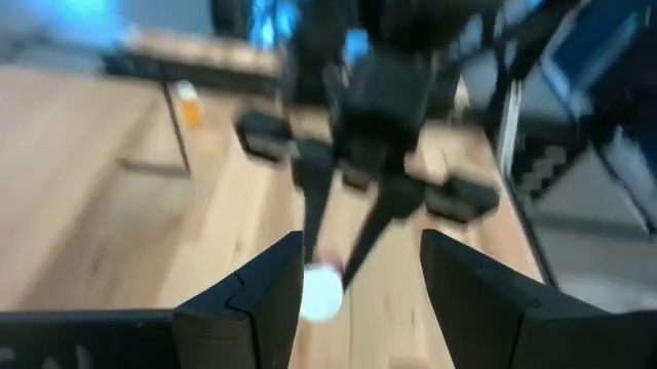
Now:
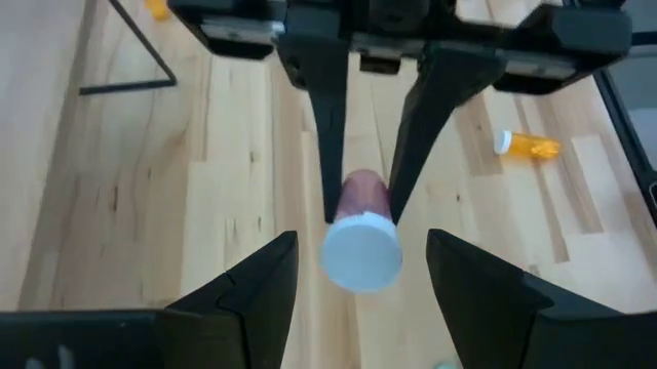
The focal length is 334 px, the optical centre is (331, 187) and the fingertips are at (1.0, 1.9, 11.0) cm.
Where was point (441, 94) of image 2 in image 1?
[392, 207]
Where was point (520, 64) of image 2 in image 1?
[441, 200]
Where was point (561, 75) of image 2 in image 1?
[467, 213]
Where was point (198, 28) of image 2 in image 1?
[243, 137]
